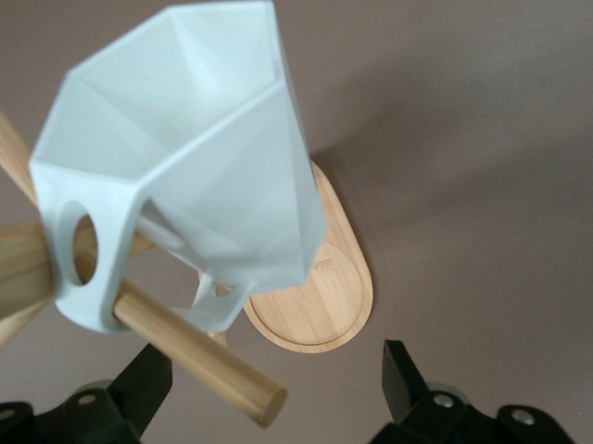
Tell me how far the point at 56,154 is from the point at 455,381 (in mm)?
398

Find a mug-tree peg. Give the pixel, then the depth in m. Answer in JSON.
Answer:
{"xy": [199, 355], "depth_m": 0.086}

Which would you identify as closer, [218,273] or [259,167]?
[259,167]

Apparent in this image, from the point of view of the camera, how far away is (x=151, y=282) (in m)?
0.406

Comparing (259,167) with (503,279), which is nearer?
(259,167)

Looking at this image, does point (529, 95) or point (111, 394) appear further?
point (529, 95)

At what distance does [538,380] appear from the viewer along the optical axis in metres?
0.354

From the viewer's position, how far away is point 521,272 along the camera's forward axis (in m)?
0.334

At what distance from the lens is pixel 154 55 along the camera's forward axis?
11.7 cm

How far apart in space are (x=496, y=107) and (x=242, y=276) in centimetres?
28.3

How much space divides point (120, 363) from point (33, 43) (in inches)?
14.52

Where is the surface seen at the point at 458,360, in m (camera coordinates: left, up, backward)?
(-0.162, -0.137, -0.363)

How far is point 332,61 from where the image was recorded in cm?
32.4

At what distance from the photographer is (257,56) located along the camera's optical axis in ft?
0.367

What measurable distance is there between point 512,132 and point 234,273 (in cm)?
29.0

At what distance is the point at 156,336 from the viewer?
0.091 meters

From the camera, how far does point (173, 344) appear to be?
3.49 inches

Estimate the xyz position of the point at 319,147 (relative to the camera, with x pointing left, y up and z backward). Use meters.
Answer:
(-0.019, 0.075, -0.342)
